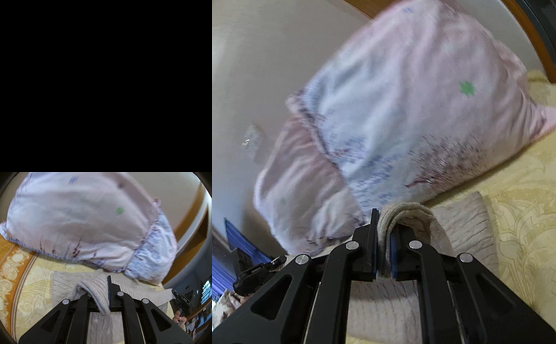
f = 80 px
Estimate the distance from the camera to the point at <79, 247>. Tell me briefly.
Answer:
Depth: 0.208 meters.
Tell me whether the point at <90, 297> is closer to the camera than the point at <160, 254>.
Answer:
yes
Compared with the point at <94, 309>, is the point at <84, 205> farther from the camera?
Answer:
yes
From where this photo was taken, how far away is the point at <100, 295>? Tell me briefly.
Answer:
Somewhere near 0.077 meters.
